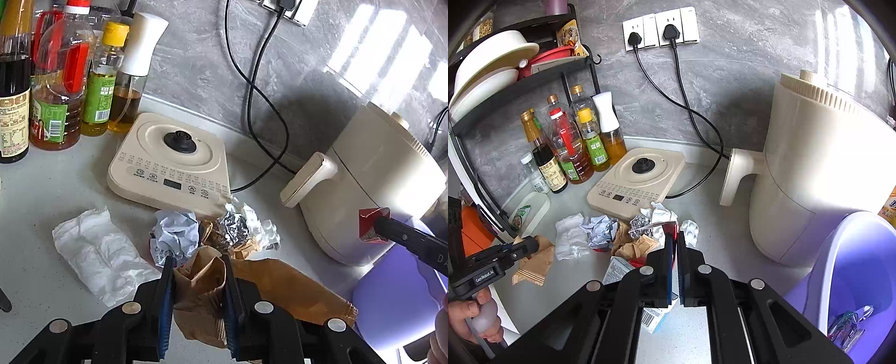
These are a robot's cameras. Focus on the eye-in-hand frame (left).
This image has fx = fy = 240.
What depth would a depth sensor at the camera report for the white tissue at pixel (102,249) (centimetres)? about 20.5 centimeters
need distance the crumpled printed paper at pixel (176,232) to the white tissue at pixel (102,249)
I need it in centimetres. about 7.6 centimeters
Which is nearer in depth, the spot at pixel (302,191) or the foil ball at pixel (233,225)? the foil ball at pixel (233,225)
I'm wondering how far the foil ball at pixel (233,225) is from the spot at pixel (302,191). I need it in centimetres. about 16.2 centimeters
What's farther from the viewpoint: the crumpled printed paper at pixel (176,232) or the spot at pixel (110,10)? the spot at pixel (110,10)
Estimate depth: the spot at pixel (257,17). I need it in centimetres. about 35.5 centimeters
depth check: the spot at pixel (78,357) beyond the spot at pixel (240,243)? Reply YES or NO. NO
